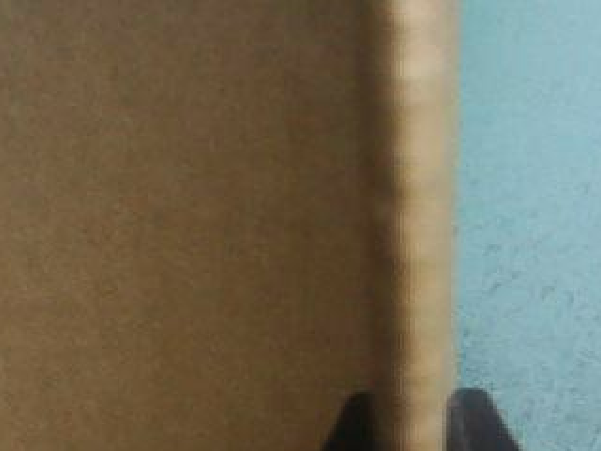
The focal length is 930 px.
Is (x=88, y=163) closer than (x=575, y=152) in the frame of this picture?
Yes

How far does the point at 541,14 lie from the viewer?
1.443 ft

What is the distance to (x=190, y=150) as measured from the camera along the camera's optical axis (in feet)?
0.558

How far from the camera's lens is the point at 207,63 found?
0.165m

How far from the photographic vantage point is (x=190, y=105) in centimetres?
16.8

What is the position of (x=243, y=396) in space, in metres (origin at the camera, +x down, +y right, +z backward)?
(0.032, -0.011, -0.180)

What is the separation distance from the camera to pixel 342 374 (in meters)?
0.173

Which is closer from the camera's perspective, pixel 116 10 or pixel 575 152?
pixel 116 10

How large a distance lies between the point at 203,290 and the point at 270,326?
0.046ft

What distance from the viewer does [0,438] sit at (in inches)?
7.60

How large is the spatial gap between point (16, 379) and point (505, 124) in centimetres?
28.4

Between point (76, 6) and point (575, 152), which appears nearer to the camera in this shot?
point (76, 6)

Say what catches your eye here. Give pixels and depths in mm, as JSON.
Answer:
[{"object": "box", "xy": [86, 182], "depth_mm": 176}]

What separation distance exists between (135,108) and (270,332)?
4.7 centimetres

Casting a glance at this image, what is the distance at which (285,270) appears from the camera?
0.172m

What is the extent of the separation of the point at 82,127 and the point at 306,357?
0.058m

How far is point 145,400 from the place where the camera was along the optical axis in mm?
184

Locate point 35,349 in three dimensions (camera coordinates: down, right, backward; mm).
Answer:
(24, -50, -187)
